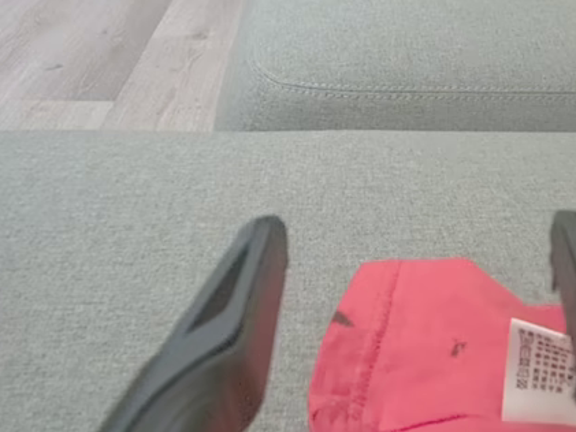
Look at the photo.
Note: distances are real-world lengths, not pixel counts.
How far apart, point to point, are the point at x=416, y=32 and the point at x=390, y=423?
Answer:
Roughly 46.1 centimeters.
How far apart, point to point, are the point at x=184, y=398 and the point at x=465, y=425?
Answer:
Roughly 11.7 centimeters.
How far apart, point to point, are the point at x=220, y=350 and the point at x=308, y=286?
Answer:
Roughly 19.2 centimeters.
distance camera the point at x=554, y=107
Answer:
Roughly 53.3 centimeters.
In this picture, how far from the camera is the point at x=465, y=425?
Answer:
Roughly 17.5 centimeters.
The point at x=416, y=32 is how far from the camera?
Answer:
Roughly 58.2 centimeters.
